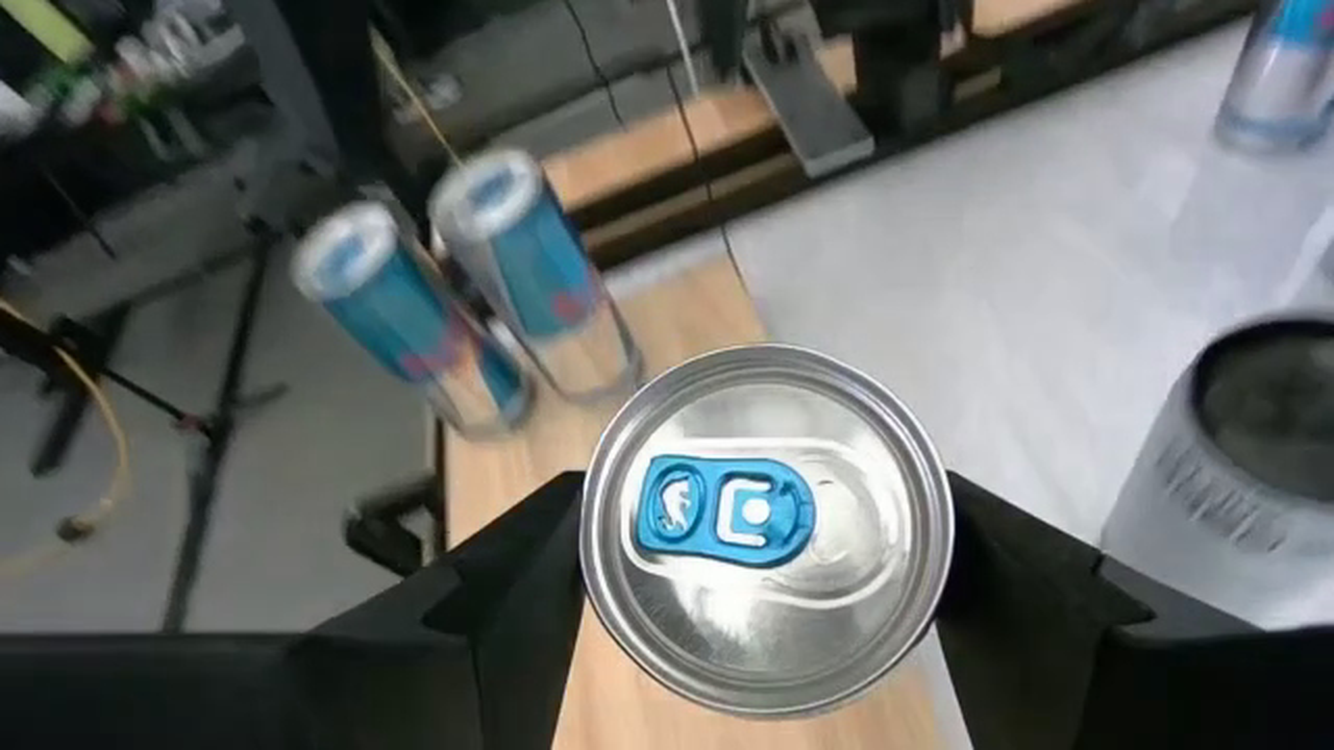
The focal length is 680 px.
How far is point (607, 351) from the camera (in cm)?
33.7
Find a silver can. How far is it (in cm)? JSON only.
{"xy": [507, 232], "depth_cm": 27.2}
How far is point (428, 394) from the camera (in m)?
0.336
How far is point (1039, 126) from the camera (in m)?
0.450
